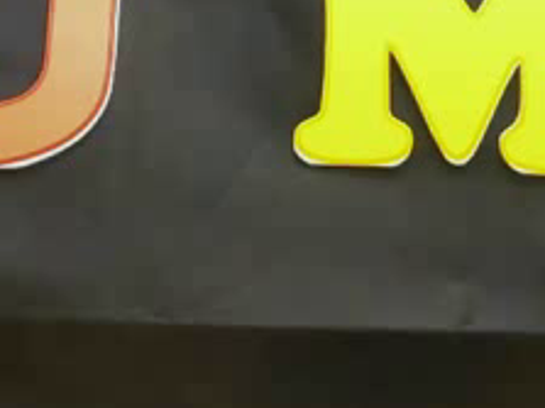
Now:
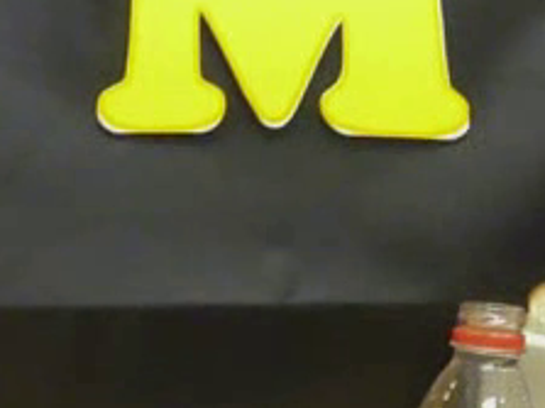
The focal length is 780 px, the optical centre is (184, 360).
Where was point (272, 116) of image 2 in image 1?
[456, 153]
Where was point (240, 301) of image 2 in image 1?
[424, 326]
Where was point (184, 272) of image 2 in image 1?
[374, 298]
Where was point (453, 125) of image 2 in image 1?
out of view
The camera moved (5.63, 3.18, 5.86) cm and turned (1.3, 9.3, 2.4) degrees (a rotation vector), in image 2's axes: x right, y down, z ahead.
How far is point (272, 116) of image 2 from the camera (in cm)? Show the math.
Match in image 1: (456, 153)
Lens distortion: too large to triangulate
Depth: about 65.0 cm
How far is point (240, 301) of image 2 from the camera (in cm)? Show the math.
Match in image 1: (424, 326)
Lens distortion: too large to triangulate
Depth: about 66.6 cm
